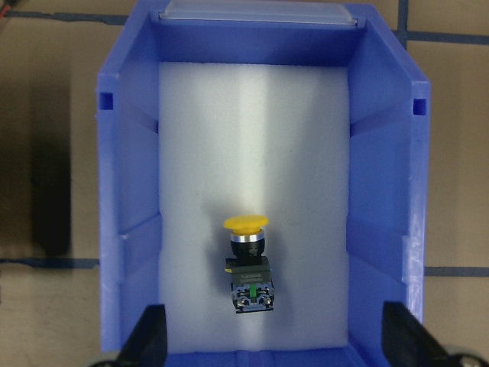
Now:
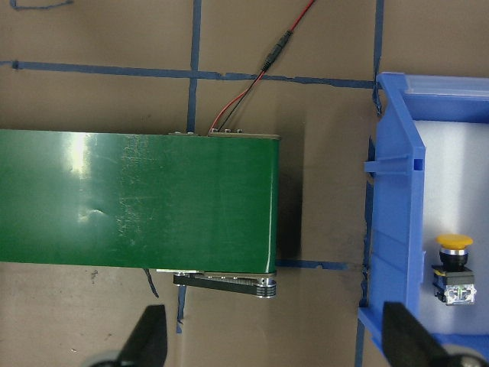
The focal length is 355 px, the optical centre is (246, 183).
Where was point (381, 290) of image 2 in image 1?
[152, 294]
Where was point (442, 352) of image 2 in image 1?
on the gripper
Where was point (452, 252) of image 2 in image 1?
[242, 239]
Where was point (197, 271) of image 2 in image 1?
out of view
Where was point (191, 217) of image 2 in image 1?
out of view
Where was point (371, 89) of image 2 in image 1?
hidden
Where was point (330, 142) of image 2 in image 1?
hidden
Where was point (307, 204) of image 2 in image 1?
[77, 183]
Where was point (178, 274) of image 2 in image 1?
out of view
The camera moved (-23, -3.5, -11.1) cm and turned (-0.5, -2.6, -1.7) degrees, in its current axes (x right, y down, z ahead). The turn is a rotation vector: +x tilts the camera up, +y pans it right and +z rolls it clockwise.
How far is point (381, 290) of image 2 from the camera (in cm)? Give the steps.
Match in image 1: (152, 294)
Lens distortion: small
Corrected for the turn = (152, 294) rotated by (0.5, 2.6, 1.7) degrees = (166, 287)
Disparity in x = 166 - 381 = -215 px
Pixels from centre = 166 - 246 = -80 px
Depth = (focal length * move right - pixels from centre * move ahead) / disparity = (355 * (-23) - (-80) * (-11.1)) / (-215) = (-8165 - 888) / (-215) = -9053 / (-215) = 42.1 cm
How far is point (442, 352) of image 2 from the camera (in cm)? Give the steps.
Match in image 1: it moves with the camera, so can't triangulate
Depth by eye ≈ 11.1 cm
